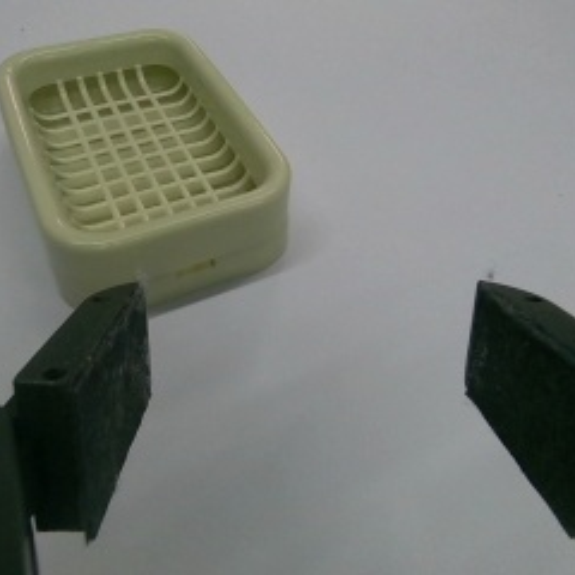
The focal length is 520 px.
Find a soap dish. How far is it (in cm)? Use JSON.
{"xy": [142, 154], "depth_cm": 20.1}
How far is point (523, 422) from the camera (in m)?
0.085
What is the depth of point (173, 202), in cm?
18.5
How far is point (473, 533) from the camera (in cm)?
13.8
